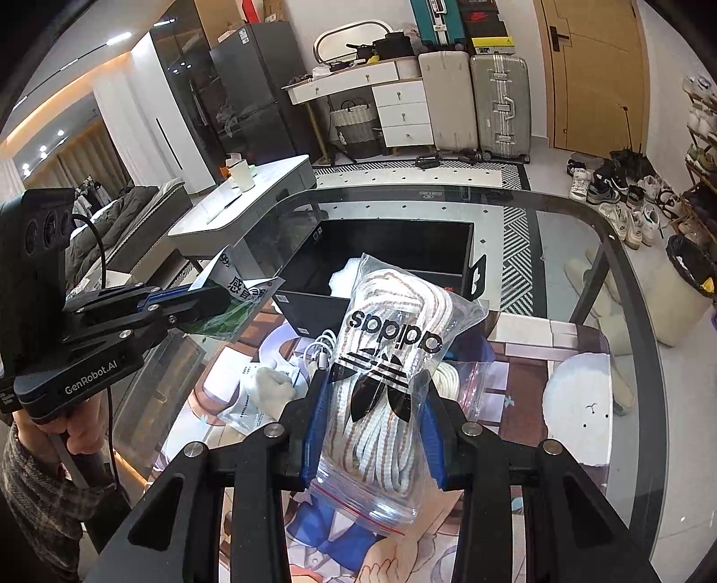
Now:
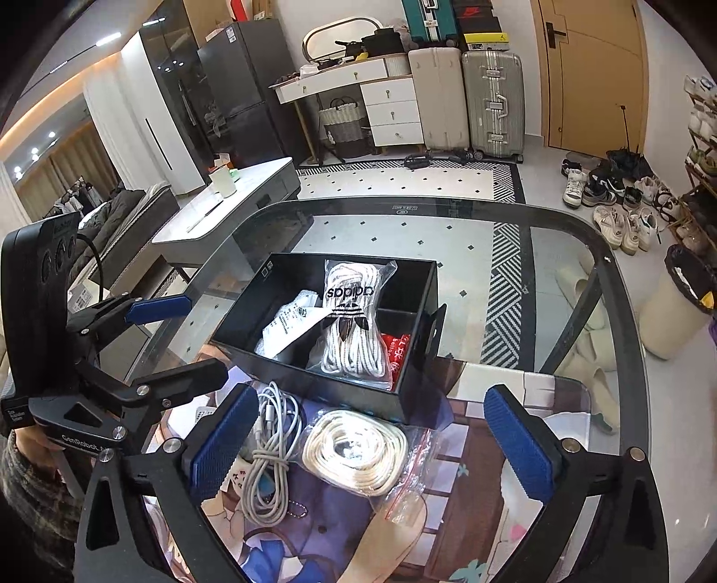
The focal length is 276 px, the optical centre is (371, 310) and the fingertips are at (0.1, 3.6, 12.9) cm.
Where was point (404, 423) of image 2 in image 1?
[454, 359]
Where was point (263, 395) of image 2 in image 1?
[317, 343]
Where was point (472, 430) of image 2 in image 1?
[513, 366]
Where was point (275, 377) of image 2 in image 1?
[331, 325]
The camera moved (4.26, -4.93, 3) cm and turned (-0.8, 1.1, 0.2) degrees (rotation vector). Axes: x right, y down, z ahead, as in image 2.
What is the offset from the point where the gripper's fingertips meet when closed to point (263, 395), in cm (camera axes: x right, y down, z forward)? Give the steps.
Match in image 1: (317, 343)
Lens distortion: too large to triangulate
Depth by eye ≈ 22.9 cm
Right of the camera ≈ -9.9 cm
Down from the camera ≈ 7.7 cm
Offset = (right, down, depth) - fingertips = (-9.9, 7.7, 22.9) - (0.1, 3.6, 12.9) = (-10.0, 4.1, 10.0) cm
Between the fingers? no
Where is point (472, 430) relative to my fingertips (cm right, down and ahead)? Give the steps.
Match in image 1: (513, 366)
Lens distortion: too large to triangulate
Depth by eye ≈ 19.5 cm
Right of the camera ≈ 8.1 cm
Down from the camera ≈ 9.6 cm
Offset = (right, down, depth) - fingertips = (8.1, 9.6, 19.5) - (0.1, 3.6, 12.9) = (8.0, 6.0, 6.6) cm
Between the fingers? no
